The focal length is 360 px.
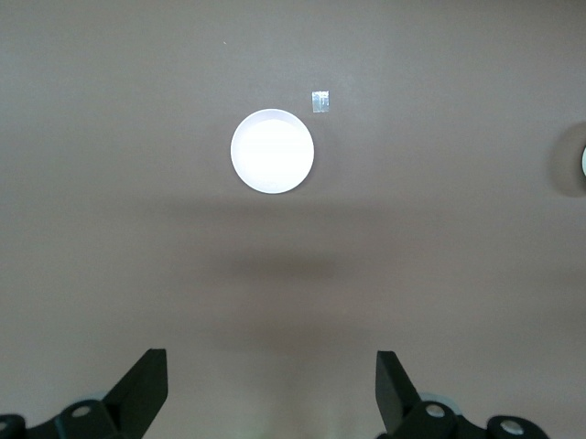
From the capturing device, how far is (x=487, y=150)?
553mm

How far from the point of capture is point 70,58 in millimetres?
518

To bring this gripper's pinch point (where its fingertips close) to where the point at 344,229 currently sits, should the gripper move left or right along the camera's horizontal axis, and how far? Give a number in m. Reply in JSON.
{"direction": "right", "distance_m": 0.091}

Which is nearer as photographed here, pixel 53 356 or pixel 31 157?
pixel 31 157

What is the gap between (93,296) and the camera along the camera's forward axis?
0.616 m

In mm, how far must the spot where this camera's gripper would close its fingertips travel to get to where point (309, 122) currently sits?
437

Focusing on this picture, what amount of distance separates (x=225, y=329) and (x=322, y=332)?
17.3cm

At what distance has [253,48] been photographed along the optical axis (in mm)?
516

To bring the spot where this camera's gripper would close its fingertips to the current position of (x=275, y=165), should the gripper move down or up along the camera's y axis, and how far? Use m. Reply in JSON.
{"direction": "up", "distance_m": 0.152}

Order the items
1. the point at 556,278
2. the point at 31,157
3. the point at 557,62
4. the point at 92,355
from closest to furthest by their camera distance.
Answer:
the point at 557,62 < the point at 31,157 < the point at 556,278 < the point at 92,355

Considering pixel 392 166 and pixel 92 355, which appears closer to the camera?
pixel 392 166

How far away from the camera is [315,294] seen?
24.18 inches

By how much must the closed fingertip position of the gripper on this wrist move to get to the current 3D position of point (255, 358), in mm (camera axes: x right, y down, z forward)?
(-64, 185, 480)

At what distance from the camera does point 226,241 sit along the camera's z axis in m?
0.591

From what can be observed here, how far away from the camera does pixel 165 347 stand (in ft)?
2.103

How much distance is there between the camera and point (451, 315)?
623 millimetres

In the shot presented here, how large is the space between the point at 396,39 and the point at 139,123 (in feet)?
1.322

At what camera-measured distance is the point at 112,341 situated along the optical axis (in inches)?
25.17

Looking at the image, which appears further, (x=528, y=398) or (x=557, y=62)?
(x=528, y=398)

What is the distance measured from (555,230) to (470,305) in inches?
7.34

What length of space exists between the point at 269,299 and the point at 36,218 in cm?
41.0

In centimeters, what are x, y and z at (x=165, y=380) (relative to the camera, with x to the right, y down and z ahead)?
(-5.6, 6.8, 15.2)

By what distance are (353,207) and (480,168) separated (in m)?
0.208

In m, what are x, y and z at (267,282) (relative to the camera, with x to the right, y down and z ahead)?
(-0.048, 0.101, 0.609)

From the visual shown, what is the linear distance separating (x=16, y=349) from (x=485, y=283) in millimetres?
848

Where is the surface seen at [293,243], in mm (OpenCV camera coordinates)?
(-4, 34, 593)

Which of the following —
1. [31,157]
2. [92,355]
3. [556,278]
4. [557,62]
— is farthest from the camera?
[92,355]
